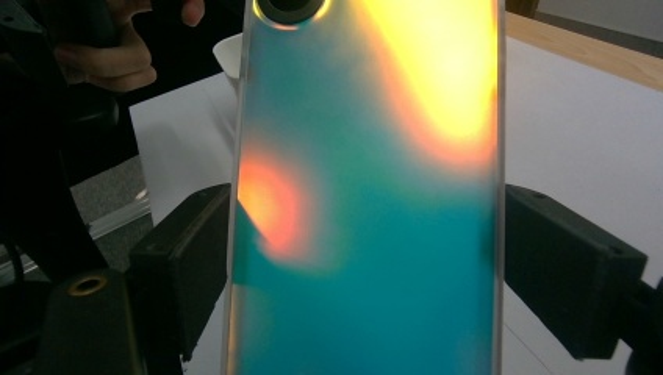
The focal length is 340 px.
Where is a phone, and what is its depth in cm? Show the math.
Location: (368, 157)
Endpoints: (233, 187), (502, 187)
Size in the image = 502 − 233 = 269 px
Physical size ≈ 6.6 cm
Distance = focal length × physical size ÷ size in the image = 340 × 6.6 ÷ 269 = 8.3 cm
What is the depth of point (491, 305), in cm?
8.0
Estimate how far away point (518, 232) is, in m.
0.081
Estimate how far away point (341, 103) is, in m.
0.084
